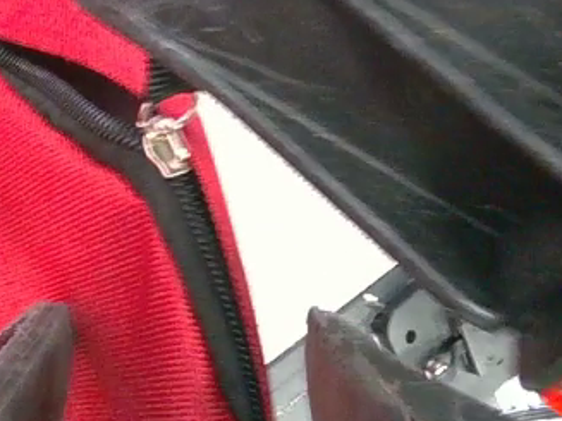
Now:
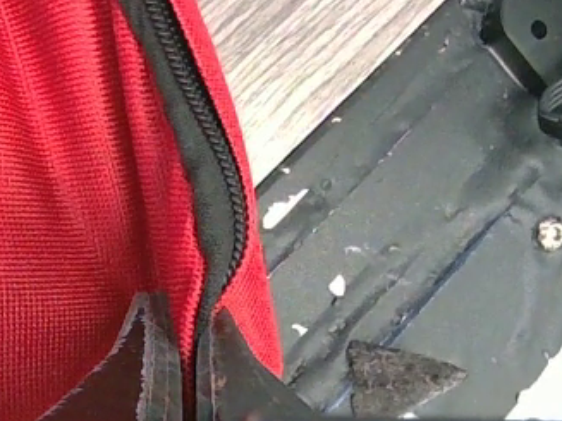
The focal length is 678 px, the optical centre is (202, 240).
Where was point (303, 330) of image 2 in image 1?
out of view
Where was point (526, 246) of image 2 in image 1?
out of view
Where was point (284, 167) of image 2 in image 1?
hidden
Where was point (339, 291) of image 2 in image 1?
out of view
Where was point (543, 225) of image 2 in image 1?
out of view
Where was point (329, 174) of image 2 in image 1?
out of view
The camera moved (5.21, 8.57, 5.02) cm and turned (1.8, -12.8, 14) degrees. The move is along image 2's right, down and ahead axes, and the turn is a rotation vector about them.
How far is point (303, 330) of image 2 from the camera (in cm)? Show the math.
Match in image 1: out of view, so can't triangulate
Estimated depth ≈ 19.5 cm
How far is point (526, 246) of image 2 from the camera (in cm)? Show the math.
Match in image 1: out of view, so can't triangulate
Estimated depth ≈ 21.2 cm
